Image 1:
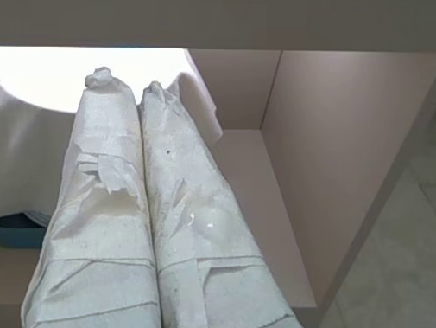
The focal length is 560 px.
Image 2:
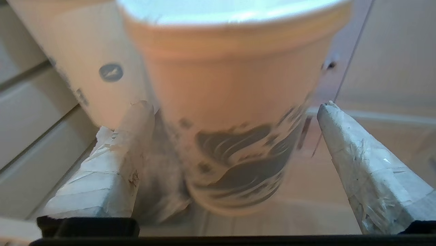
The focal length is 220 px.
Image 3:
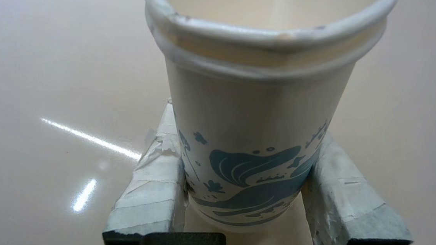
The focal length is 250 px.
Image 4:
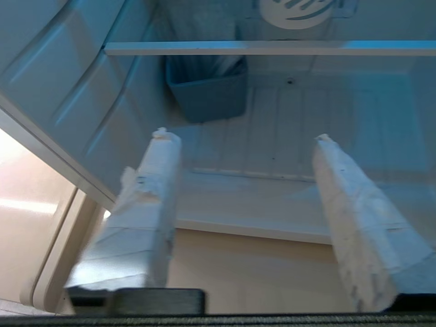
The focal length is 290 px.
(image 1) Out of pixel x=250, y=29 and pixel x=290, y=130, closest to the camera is pixel x=250, y=29.
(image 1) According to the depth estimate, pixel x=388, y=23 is 47.6 centimetres from the camera.
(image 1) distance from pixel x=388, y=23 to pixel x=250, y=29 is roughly 10.7 centimetres
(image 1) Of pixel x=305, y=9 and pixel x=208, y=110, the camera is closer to pixel x=305, y=9.
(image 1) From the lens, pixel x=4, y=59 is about 61.1 centimetres away.
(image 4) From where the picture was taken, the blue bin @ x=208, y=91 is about 31.7 centimetres away.
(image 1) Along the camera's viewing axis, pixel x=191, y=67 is 69.8 centimetres out.
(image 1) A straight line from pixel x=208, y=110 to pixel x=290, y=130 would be 18.1 centimetres long.
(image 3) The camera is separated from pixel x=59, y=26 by 21.5 centimetres.
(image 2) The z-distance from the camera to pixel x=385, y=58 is 20.2 centimetres.
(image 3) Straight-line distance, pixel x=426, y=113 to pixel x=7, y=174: 27.0 centimetres.
